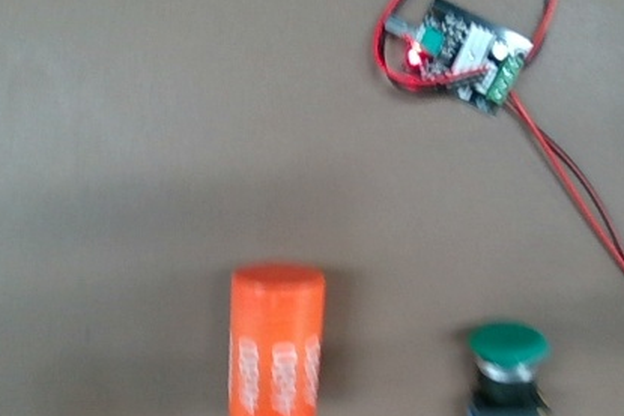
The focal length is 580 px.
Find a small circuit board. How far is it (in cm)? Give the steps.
Position in the image: (454, 41)
Edges: (416, 30), (515, 79)
Size in the image = √((515 − 416)² + (79 − 30)²) = 110 px
True size ≈ 5.0 cm
Depth = focal length × true size / size in the image = 580 × 5.0 / 110 = 26.4 cm
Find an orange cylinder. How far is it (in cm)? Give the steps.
Position in the image: (277, 296)
Edges: (231, 352), (319, 354)
Size in the image = √((319 − 231)² + (354 − 352)²) = 88 px
True size ≈ 4.4 cm
Depth = focal length × true size / size in the image = 580 × 4.4 / 88 = 29.0 cm
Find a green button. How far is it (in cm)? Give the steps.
Position in the image: (508, 344)
Edges: (469, 344), (548, 344)
Size in the image = 548 − 469 = 79 px
True size ≈ 3.8 cm
Depth = focal length × true size / size in the image = 580 × 3.8 / 79 = 27.9 cm
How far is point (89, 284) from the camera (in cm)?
32.3
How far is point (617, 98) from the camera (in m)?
0.272
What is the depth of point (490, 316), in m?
0.308
